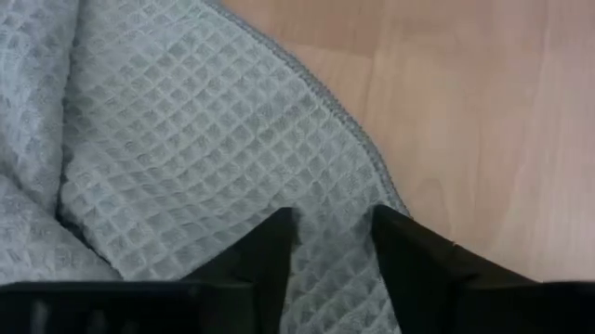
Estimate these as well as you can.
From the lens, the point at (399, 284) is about 3.2 in away.
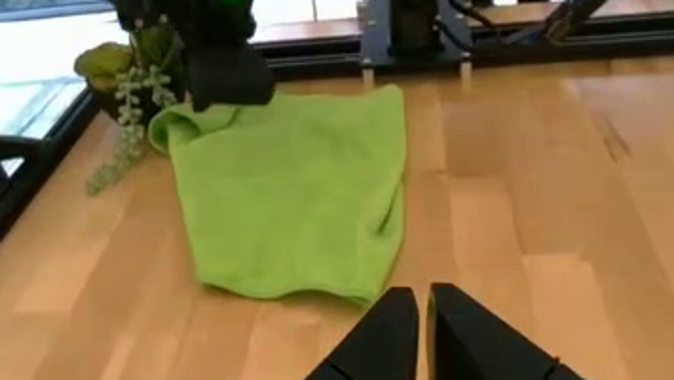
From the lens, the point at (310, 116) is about 23.8 in away.
